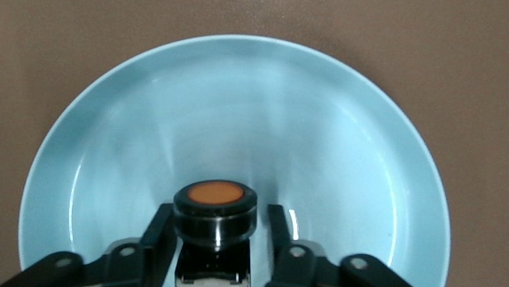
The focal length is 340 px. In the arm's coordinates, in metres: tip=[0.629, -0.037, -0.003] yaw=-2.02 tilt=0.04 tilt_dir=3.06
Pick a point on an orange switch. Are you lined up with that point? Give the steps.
Orange switch: at (215, 244)
Spot straight below the gripper: (220, 235)
Error right in the image ≈ 0.000 m
Error up in the image ≈ 0.016 m (measured in the arm's xy plane; from this camera angle, the point appears below the landing spot)
Image right, in the arm's axes = (cos(yaw), sin(yaw)) = (cos(-2.02), sin(-2.02)) = (-0.434, -0.901)
Image up, in the arm's axes = (-sin(yaw), cos(yaw)) = (0.901, -0.434)
Move = error right × image right + error up × image up = 0.000 × (-0.434, -0.901) + 0.016 × (0.901, -0.434) = (0.014, -0.007) m
New position = tip + move = (0.629, -0.037) + (0.014, -0.007) = (0.643, -0.044) m
Length of the move = √(0.014² + (-0.007)²) = 0.016 m
Lined up (within 0.02 m)? 0.016 < 0.02, so yes
